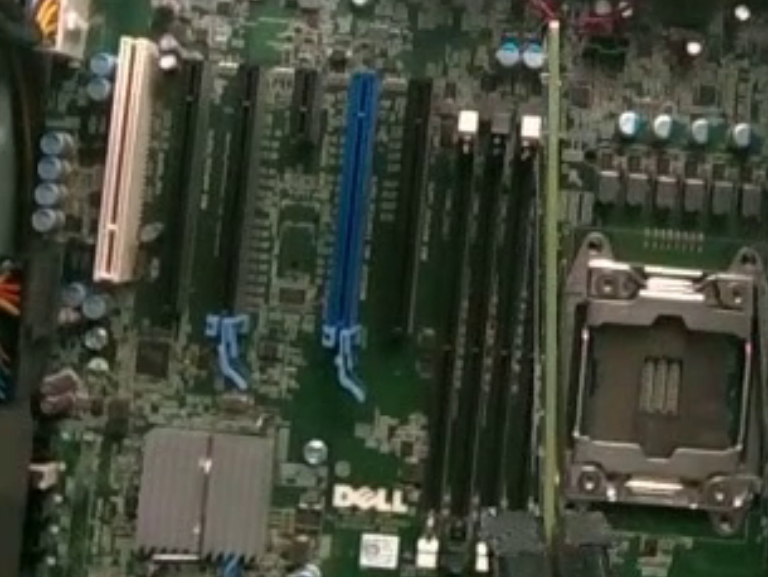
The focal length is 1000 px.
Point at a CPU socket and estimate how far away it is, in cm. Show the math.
Position in the image: (666, 341)
Endpoints: (657, 504), (669, 267)
Size in the image = sqrt((669 - 657)^2 + (504 - 267)^2) = 237 px
Physical size: about 8.4 cm
Depth = focal length * physical size / size in the image = 1000 * 8.4 / 237 = 35.4 cm
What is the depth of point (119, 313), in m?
0.357
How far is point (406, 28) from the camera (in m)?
0.364
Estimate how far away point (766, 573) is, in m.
0.355
